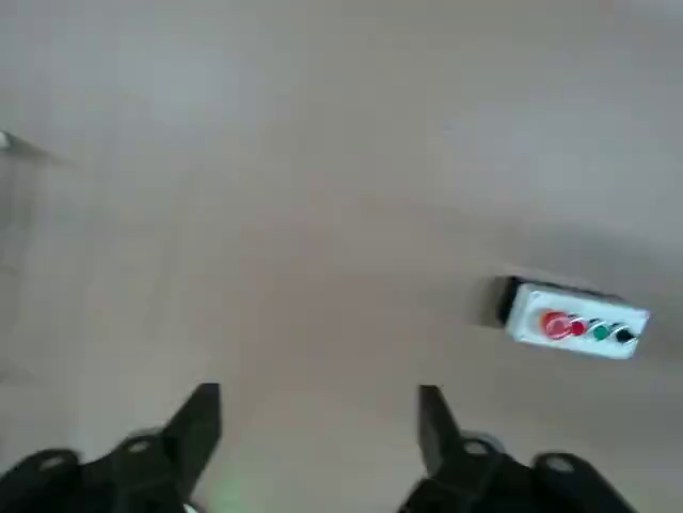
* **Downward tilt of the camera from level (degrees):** 75
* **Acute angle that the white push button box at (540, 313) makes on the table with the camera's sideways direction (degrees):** 12
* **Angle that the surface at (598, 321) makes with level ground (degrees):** 8
